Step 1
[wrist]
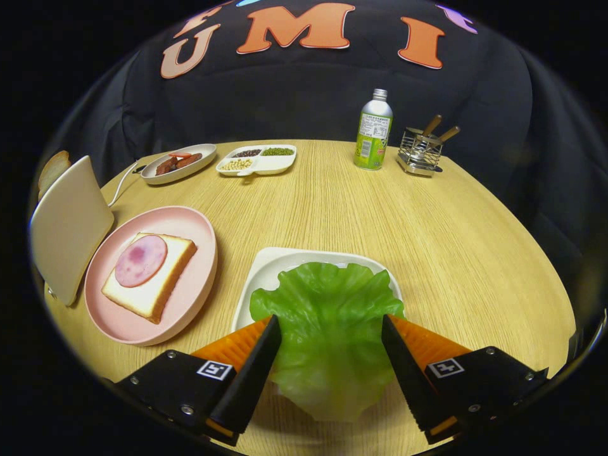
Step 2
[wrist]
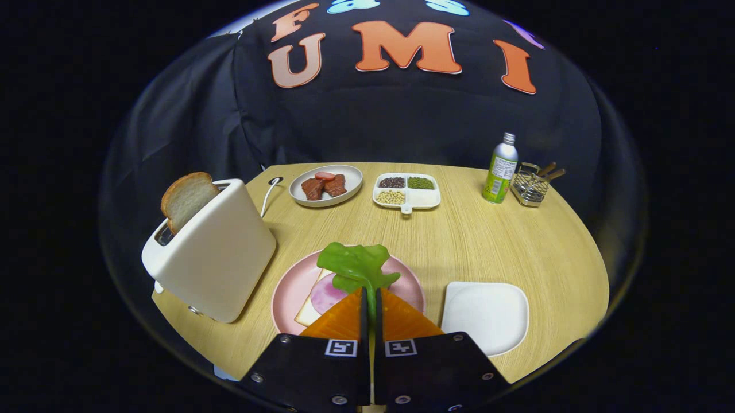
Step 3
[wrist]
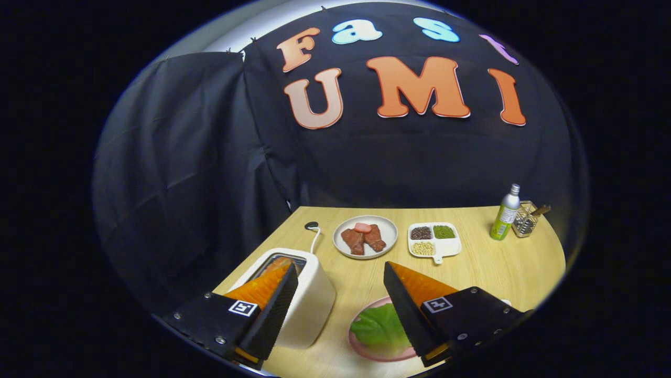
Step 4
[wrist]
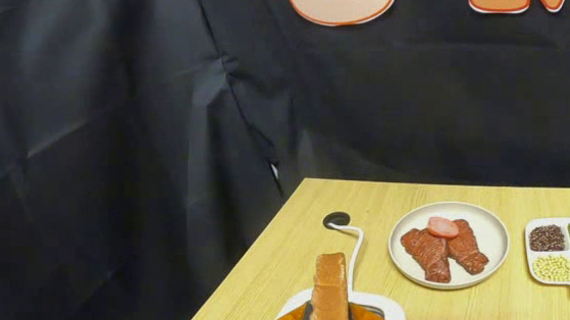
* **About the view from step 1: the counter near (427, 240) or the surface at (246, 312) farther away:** counter near (427, 240)
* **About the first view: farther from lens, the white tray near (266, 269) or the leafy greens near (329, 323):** white tray
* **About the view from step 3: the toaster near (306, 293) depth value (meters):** 0.198
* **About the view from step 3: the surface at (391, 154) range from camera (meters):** 0.661
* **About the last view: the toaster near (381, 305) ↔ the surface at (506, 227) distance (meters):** 0.365
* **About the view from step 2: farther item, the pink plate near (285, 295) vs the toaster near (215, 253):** pink plate
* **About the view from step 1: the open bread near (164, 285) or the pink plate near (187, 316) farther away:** open bread
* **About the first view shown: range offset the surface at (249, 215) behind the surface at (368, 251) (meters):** 0.054
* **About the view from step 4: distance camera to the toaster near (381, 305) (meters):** 0.254
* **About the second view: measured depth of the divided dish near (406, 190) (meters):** 0.431
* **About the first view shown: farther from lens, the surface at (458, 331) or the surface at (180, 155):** surface at (180, 155)
